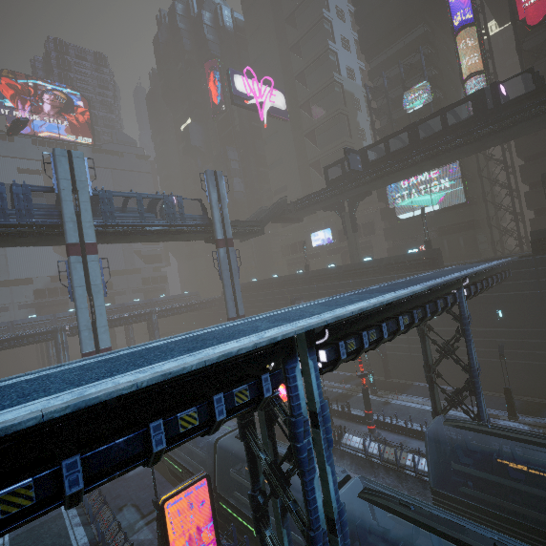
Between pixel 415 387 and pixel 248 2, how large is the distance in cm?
8481

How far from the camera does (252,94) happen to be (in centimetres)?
5728

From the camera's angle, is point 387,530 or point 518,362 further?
point 518,362

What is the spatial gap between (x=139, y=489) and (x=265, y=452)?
63.0 feet

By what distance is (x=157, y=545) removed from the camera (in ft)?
56.7

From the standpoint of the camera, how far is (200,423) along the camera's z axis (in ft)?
22.0

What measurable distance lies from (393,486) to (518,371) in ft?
53.4

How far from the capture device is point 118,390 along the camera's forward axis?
4962 millimetres

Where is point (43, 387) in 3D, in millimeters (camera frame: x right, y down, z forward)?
(-4449, 2211, 6083)

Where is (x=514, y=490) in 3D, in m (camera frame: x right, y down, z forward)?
(11.72, 10.48, 14.56)

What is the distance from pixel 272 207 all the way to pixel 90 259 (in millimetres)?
24174

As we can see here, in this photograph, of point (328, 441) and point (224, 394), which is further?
point (328, 441)

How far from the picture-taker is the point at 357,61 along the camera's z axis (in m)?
60.6

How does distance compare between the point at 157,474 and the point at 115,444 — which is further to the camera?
the point at 157,474

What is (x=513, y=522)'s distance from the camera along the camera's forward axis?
12.6m

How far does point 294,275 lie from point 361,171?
59.8 ft

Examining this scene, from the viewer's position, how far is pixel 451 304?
1676 centimetres

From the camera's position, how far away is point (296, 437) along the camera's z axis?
8125mm

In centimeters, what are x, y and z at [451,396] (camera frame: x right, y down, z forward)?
(1082, 748, 1831)

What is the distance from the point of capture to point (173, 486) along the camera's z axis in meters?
23.3

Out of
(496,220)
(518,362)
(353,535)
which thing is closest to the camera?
(353,535)

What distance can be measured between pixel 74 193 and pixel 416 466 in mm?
32623

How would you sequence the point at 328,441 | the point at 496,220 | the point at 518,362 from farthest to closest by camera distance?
the point at 496,220 > the point at 518,362 > the point at 328,441
